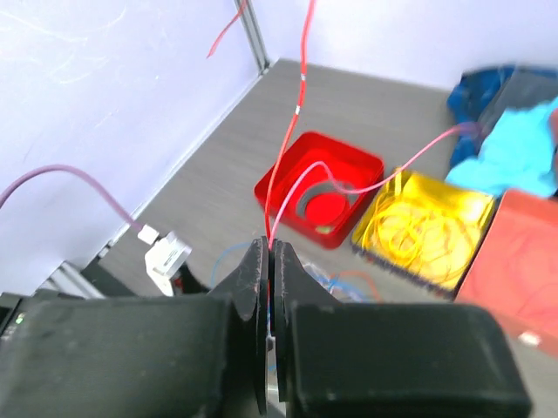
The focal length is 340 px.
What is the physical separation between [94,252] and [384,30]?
31.68 inches

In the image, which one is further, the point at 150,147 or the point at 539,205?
the point at 150,147

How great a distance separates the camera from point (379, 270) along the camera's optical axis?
0.556 m

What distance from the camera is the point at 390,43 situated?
2.378 feet

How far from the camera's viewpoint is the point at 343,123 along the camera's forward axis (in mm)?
754

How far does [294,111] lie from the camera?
0.815m

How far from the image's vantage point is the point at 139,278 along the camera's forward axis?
0.666 meters

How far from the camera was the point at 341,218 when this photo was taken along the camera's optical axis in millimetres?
619

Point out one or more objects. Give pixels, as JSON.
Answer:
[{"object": "thin red cable", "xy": [302, 85]}]

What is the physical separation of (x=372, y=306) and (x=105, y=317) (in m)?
0.026

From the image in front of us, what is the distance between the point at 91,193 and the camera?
28.68 inches

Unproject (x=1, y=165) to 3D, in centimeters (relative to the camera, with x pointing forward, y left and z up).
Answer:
(57.8, 47.7, 7.3)

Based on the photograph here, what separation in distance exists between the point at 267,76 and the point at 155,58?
30.3cm

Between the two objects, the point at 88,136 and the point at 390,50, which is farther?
the point at 390,50

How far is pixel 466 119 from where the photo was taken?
0.608 m

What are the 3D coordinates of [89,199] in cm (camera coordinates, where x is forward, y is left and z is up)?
(72.8, 41.0, 1.9)

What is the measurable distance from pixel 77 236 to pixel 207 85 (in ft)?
1.548

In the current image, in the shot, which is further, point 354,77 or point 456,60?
point 354,77
